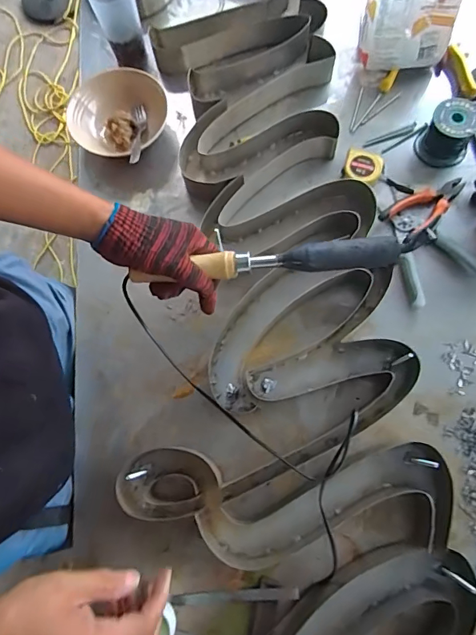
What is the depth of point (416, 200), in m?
0.667
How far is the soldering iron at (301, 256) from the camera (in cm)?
47.2
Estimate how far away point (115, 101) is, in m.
0.705
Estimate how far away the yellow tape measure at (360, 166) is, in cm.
70.1
